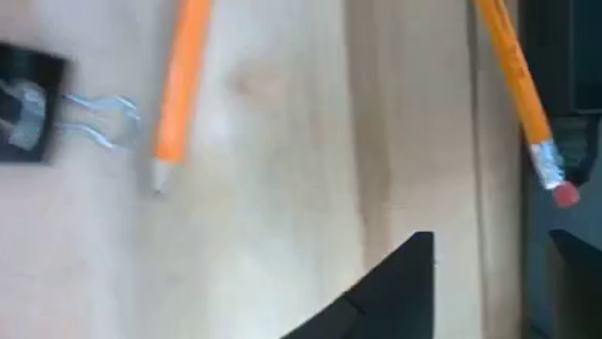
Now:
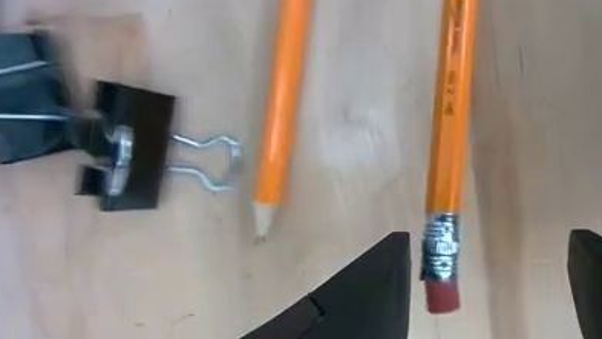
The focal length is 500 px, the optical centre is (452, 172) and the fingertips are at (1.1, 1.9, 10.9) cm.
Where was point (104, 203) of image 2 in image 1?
out of view
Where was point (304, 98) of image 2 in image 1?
[205, 66]
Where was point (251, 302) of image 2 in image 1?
[146, 251]
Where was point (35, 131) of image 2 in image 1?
out of view
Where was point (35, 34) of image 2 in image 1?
out of view
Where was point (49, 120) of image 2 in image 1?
out of view
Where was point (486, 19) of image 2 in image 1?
[366, 13]
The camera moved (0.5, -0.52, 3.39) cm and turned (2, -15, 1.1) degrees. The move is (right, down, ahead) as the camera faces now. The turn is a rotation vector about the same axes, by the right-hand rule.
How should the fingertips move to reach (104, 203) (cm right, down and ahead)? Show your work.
Match in image 1: out of view, so can't triangulate
Estimated depth ≈ 12.8 cm
Right of the camera = (x - centre x) × depth / focal length = (104 - 452) × 12.8 / 500 = -8.9 cm
Down from the camera = (y - centre y) × depth / focal length = (203 - 172) × 12.8 / 500 = 0.8 cm
From the fingertips = (right, down, depth) - fingertips = (-8.9, 0.8, 12.8) - (1.1, 1.9, 10.9) = (-10.0, -1.1, 1.9) cm
Would closing now pinch that exact spot? no
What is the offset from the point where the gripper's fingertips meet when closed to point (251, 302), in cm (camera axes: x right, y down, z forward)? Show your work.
Match in image 1: (146, 251)
Lens distortion: small
Corrected for the turn = (146, 251) rotated by (-2, 15, -1.1) degrees = (305, 263)
Shift in x = 305 - 251 = 54 px
Pixels from centre = 305 - 452 = -147 px
Depth = (focal length × move right - pixels from centre × move ahead) / shift = (500 × 0.5 - (-147) × 3.39) / 54 = (250 - (-498.33)) / 54 = 748.33 / 54 = 13.9 cm
Right of the camera = (x - centre x) × depth / focal length = (251 - 452) × 13.9 / 500 = -5.6 cm
Down from the camera = (y - centre y) × depth / focal length = (302 - 172) × 13.9 / 500 = 3.6 cm
From the fingertips = (right, down, depth) - fingertips = (-5.6, 3.6, 13.9) - (1.1, 1.9, 10.9) = (-6.7, 1.7, 3.0) cm
Would closing now pinch that exact spot? no
